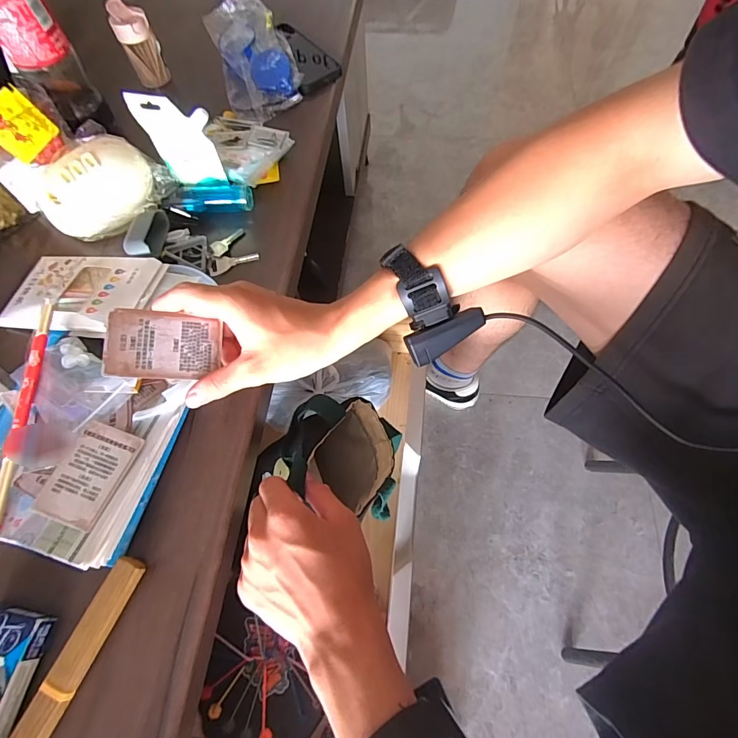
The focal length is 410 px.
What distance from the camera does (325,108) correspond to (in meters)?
0.616

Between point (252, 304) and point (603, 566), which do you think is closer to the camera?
point (252, 304)

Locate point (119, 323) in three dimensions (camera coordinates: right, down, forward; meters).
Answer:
(-0.197, -0.036, 0.324)

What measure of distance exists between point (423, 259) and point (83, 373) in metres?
0.328

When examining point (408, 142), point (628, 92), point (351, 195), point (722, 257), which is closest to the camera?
point (628, 92)

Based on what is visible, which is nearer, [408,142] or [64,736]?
[64,736]

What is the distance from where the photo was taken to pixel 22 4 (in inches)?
17.78

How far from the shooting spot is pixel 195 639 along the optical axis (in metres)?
0.321

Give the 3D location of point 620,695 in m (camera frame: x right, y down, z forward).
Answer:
(0.213, 0.277, 0.339)

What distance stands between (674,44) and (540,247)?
4.984ft

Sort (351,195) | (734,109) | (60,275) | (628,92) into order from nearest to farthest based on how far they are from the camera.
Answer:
(734,109) → (628,92) → (60,275) → (351,195)

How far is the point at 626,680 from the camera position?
1.117ft

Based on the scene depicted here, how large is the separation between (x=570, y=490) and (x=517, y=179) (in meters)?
0.659

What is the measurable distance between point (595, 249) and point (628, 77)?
1382mm

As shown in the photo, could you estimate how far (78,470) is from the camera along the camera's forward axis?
35.3 centimetres

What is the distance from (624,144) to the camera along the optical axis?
0.265m

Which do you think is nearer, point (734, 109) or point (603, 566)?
point (734, 109)

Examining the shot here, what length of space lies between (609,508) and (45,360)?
2.886ft

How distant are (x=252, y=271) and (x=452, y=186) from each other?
825 mm

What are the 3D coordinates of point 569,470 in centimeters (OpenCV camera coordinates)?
(38.6, 19.7, 78.2)

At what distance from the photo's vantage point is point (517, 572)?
0.708m

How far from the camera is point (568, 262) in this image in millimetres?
352

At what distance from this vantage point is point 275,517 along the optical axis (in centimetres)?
28.8
